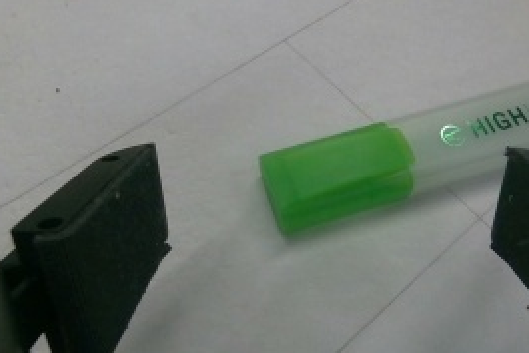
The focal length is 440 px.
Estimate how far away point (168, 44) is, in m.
0.157
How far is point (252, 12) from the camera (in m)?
0.165
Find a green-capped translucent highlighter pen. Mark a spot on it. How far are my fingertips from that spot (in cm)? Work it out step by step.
Where the fingertips would meet: at (320, 192), depth ~ 10.8 cm
Green-capped translucent highlighter pen: at (438, 150), depth ~ 12.6 cm
Ahead = object depth - fingertip depth = 12.6 - 10.8 = 1.8 cm
Right of the fingertips ~ 3.5 cm
Down from the fingertips ~ -1.3 cm
Distance = sqrt(ahead**2 + right**2 + down**2) = sqrt(1.8**2 + 3.5**2 + (-1.3)**2) = 4.1 cm
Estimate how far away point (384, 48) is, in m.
0.160
